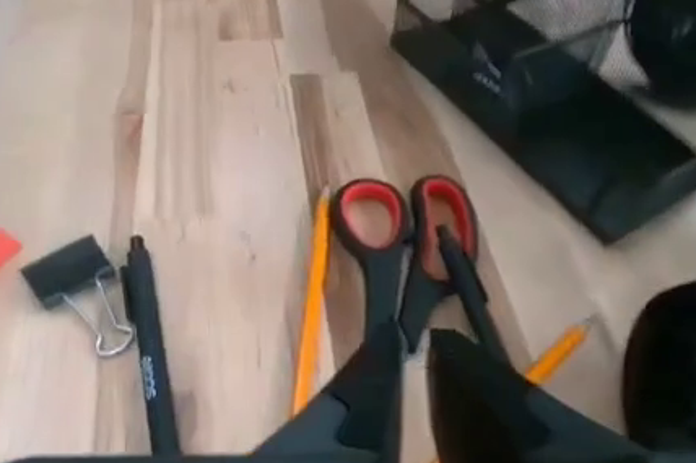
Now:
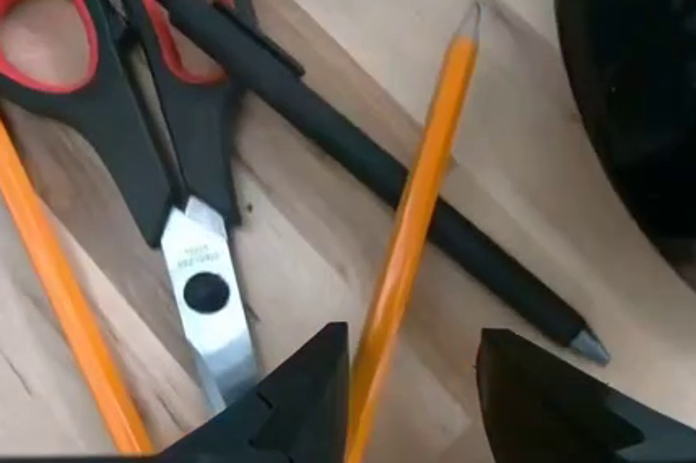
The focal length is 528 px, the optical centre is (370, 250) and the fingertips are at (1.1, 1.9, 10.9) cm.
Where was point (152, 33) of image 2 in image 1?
[422, 245]
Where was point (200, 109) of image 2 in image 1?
[425, 288]
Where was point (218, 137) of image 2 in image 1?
[428, 305]
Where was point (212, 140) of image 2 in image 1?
[424, 305]
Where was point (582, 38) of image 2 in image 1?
[638, 364]
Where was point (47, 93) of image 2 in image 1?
[357, 241]
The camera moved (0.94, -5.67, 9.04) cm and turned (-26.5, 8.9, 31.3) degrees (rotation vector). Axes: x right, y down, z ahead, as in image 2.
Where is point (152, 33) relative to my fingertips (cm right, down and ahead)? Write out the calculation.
In image 1: (422, 245)
Lens distortion: small
Without the rotation = (422, 245) rotated by (26.5, -8.9, -31.3) degrees = (260, -14)
Disparity in x = 260 − 152 = 108 px
Pixels from centre = 260 − 370 = -110 px
Depth = (focal length × move right − pixels from centre × move ahead) ÷ disparity = (528 × 0.94 − (-110) × 9.04) ÷ 108 = (496.32 − (-994.4)) ÷ 108 = 1490.72 ÷ 108 = 13.8 cm
Right of the camera = (x − centre x) × depth ÷ focal length = (152 − 370) × 13.8 ÷ 528 = -5.7 cm
Down from the camera = (y − centre y) × depth ÷ focal length = (33 − 250) × 13.8 ÷ 528 = -5.7 cm
From the fingertips = (right, down, depth) − fingertips = (-5.7, -5.7, 13.8) − (1.1, 1.9, 10.9) = (-6.8, -7.6, 2.9) cm
Between the fingers? no
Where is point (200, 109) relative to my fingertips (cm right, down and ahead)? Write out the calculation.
In image 1: (425, 288)
Lens distortion: small
Without the rotation = (425, 288) rotated by (26.5, -8.9, -31.3) degrees = (289, 31)
Disparity in x = 289 − 200 = 89 px
Pixels from centre = 289 − 370 = -81 px
Depth = (focal length × move right − pixels from centre × move ahead) ÷ disparity = (528 × 0.94 − (-81) × 9.04) ÷ 89 = (496.32 − (-732.24)) ÷ 89 = 1228.56 ÷ 89 = 13.8 cm
Right of the camera = (x − centre x) × depth ÷ focal length = (200 − 370) × 13.8 ÷ 528 = -4.4 cm
Down from the camera = (y − centre y) × depth ÷ focal length = (109 − 250) × 13.8 ÷ 528 = -3.7 cm
From the fingertips = (right, down, depth) − fingertips = (-4.4, -3.7, 13.8) − (1.1, 1.9, 10.9) = (-5.5, -5.6, 2.9) cm
Between the fingers? no
